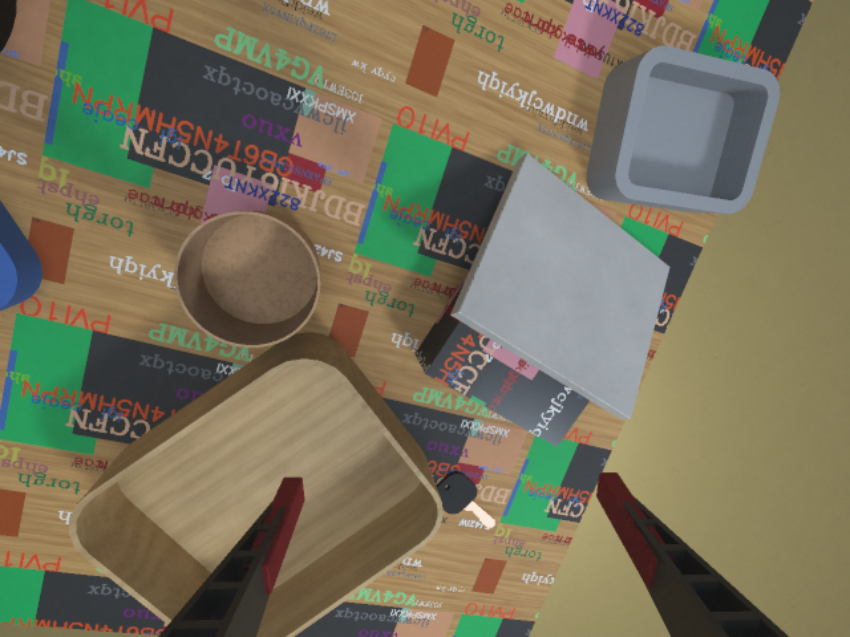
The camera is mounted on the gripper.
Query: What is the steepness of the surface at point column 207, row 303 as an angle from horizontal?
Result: 87 degrees
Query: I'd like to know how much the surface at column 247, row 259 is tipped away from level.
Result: 0 degrees
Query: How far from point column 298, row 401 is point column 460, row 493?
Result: 126 mm
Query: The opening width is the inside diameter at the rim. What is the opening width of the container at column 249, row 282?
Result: 61 mm
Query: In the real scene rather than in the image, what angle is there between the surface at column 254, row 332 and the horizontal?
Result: 89 degrees
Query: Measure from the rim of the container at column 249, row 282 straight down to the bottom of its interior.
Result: 36 mm
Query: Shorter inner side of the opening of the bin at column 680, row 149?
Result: 61 mm
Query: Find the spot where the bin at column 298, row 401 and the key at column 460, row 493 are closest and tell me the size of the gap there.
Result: 9 mm
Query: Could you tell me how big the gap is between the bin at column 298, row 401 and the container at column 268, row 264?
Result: 8 mm
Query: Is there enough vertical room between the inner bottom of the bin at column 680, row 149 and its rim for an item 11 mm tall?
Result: Yes
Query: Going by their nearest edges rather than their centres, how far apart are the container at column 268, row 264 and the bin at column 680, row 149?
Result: 162 mm
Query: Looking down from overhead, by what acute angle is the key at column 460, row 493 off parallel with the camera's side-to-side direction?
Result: 47 degrees
